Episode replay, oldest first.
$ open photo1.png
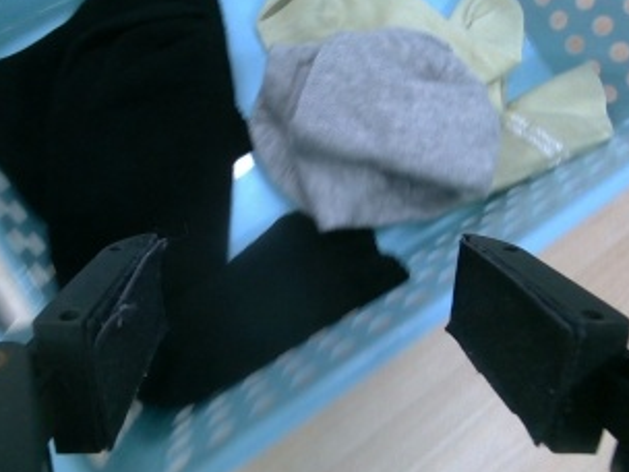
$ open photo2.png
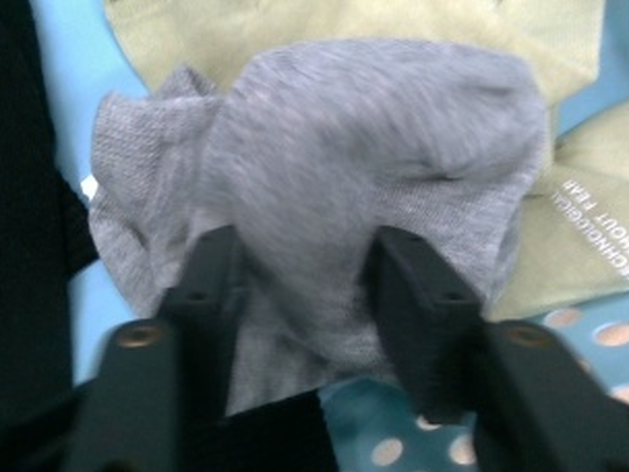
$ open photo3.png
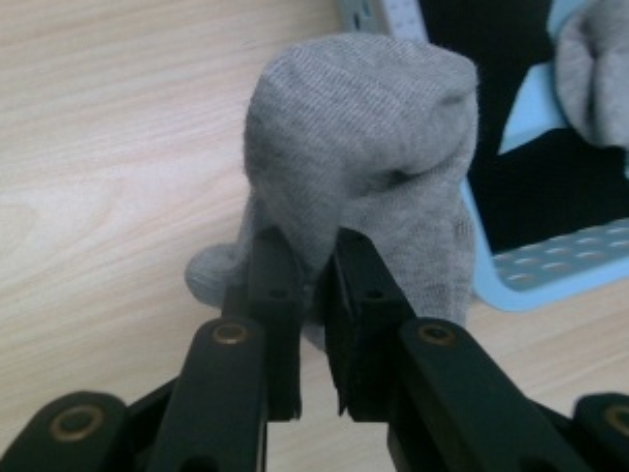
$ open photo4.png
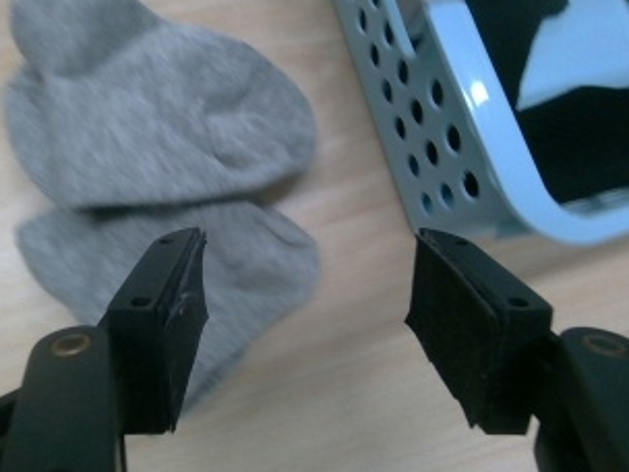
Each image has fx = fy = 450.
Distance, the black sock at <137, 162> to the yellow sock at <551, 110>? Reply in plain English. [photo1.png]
Straight line: 198mm.

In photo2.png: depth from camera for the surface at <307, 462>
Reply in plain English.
120mm or so.

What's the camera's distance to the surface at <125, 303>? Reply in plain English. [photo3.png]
207mm.

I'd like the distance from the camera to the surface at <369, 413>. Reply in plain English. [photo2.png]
The camera is 129mm from the surface at <369, 413>.

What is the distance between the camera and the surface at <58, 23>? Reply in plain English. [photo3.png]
Around 196mm.

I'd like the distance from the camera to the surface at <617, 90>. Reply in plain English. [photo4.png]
216mm.

